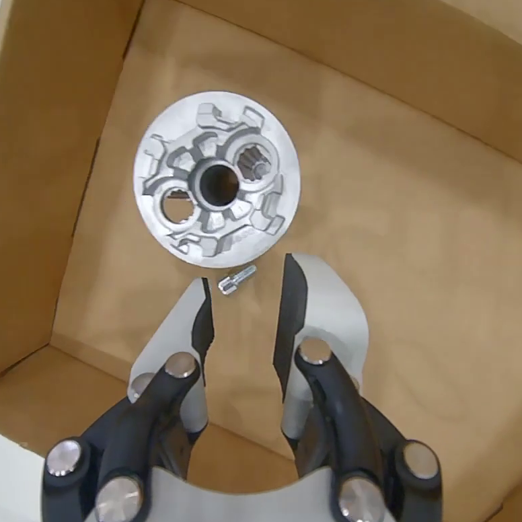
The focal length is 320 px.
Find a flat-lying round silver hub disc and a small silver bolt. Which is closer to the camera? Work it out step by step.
Flat-lying round silver hub disc: pixel (217, 178), depth ≈ 10.9 cm
Small silver bolt: pixel (235, 281), depth ≈ 17.0 cm
Comparison: 10.9 < 17.0
Answer: flat-lying round silver hub disc
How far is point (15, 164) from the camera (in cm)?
12.3
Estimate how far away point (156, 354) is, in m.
0.091
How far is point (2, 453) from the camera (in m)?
0.240
